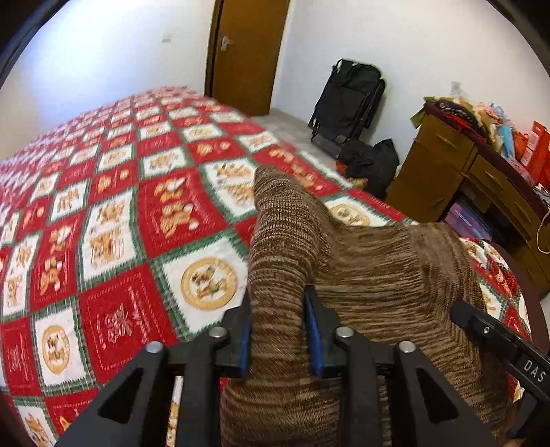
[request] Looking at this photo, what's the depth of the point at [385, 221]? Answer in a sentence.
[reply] Looking through the camera, the point at [385, 221] is about 245 mm away.
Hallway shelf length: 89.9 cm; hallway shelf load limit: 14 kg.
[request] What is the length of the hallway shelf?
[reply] 89.9 cm
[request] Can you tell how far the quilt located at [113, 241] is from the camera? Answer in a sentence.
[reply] Along the camera's viewing axis, the quilt located at [113, 241] is 189 mm out.
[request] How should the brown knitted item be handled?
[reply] Grip it gently and avoid pulling hard, so the knit doesn't stretch or snag.
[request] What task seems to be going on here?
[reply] Two grippers seem to be holding up or folding a brown knitted item over a bed.
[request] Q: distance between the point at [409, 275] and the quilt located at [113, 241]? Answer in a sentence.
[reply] The segment joining the point at [409, 275] and the quilt located at [113, 241] has a length of 291 mm.
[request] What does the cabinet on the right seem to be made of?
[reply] Brown wood
